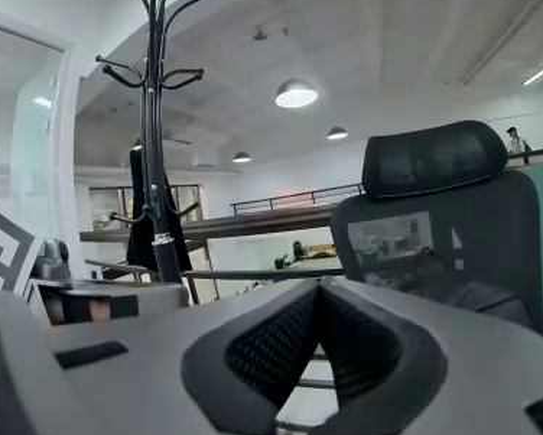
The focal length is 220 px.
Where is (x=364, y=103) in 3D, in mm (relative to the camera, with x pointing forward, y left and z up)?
(4532, -2233, 2788)

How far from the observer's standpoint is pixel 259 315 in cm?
8.2

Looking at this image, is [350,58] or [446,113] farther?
[446,113]

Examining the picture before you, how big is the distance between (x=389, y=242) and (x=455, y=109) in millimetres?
5894

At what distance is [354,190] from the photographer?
5.384 metres

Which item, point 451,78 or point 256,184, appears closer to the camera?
point 451,78

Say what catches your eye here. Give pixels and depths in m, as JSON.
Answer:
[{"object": "coat rack", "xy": [155, 138], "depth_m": 0.502}, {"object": "bag", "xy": [137, 192], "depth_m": 0.544}]

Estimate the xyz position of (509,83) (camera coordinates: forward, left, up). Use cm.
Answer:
(274.7, -586.6, 316.2)

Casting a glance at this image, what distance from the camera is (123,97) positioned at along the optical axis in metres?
3.236

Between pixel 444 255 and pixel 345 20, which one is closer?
pixel 444 255

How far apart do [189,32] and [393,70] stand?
12.736 ft

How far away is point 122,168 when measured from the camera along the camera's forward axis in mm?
4061

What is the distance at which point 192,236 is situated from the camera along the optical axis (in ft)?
3.115

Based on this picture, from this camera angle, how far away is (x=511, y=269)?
1.025ft

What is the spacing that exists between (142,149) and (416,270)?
2.290 feet

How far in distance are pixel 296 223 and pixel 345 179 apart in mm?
5153

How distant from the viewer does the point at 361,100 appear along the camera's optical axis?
4.485 meters

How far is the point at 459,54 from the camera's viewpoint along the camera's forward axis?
2.525 metres
